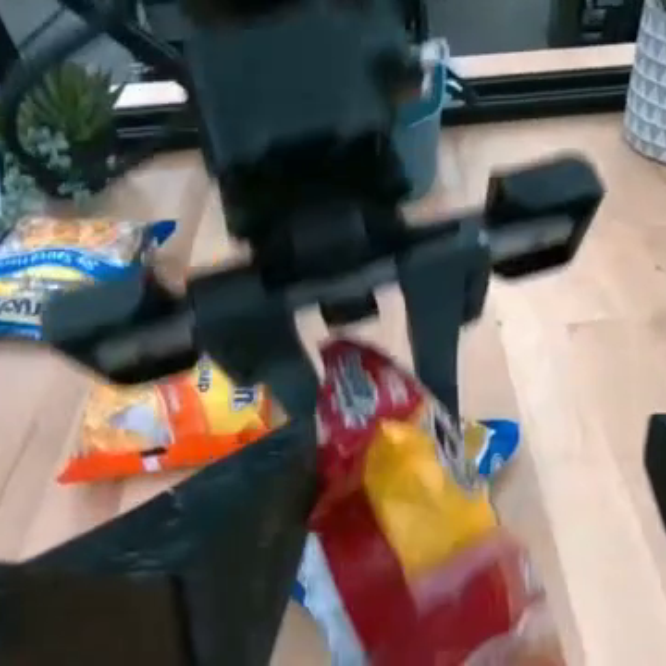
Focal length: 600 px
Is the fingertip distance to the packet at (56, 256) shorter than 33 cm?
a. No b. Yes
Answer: a.
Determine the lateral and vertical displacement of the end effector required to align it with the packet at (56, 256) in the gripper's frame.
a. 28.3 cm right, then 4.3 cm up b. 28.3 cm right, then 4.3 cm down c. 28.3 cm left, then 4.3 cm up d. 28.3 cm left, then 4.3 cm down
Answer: d.
